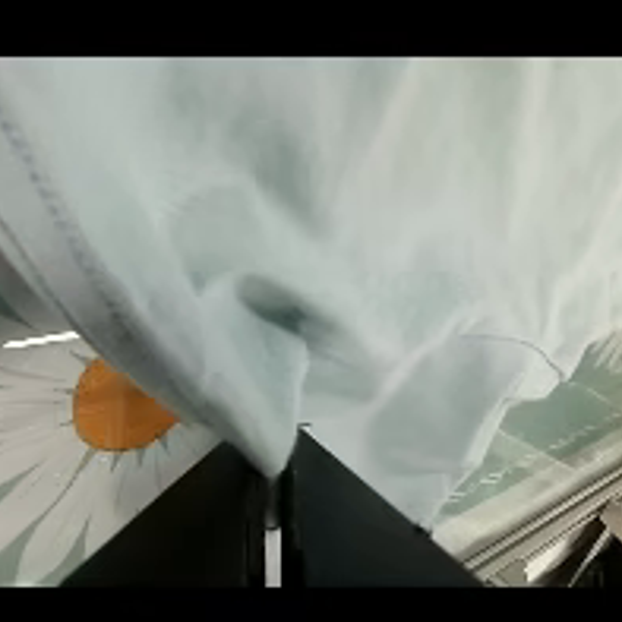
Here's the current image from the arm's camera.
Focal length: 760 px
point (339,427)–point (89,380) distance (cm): 10
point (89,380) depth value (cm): 16
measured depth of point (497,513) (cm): 42
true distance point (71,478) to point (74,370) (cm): 3
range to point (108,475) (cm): 18
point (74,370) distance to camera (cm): 16
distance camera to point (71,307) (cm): 15
